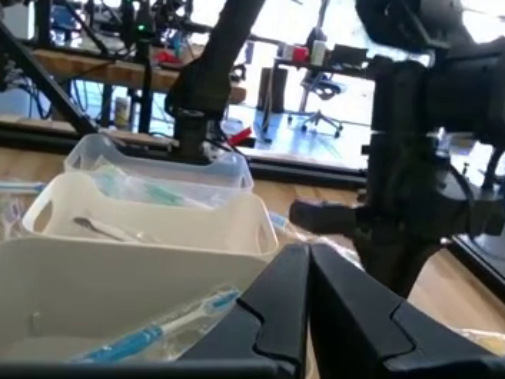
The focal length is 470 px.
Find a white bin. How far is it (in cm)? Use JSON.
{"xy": [232, 228], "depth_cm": 47.9}
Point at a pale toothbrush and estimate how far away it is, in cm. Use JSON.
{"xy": [133, 343], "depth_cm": 28.7}
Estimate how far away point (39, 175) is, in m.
0.627
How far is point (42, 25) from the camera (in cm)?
183.5
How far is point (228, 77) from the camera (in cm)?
69.9
